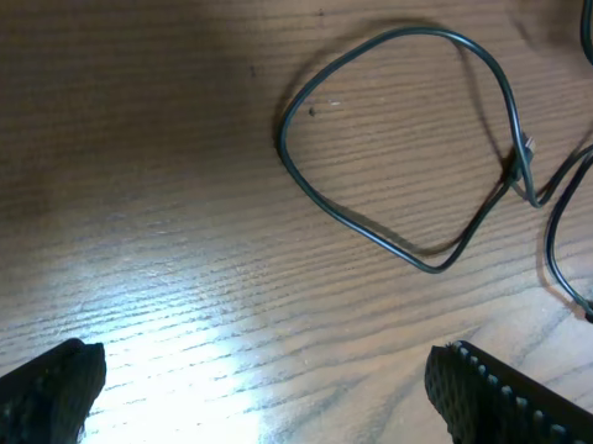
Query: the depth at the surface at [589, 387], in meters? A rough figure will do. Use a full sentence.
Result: The range from the camera to the surface at [589, 387] is 0.28 meters.
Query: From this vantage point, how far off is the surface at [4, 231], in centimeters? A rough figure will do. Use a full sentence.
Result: The camera sees the surface at [4, 231] at a depth of 12 centimeters.
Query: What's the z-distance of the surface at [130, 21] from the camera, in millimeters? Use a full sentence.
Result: From the viewpoint of this photo, the surface at [130, 21] is 132 millimeters away.
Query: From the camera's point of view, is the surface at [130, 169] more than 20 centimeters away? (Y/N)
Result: N
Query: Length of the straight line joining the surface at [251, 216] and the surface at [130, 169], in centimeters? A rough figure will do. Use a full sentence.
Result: As the crow flies, the surface at [251, 216] to the surface at [130, 169] is 5 centimeters.
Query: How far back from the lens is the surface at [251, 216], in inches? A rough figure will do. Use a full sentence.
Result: Relative to the camera, the surface at [251, 216] sits at a depth of 6 inches.
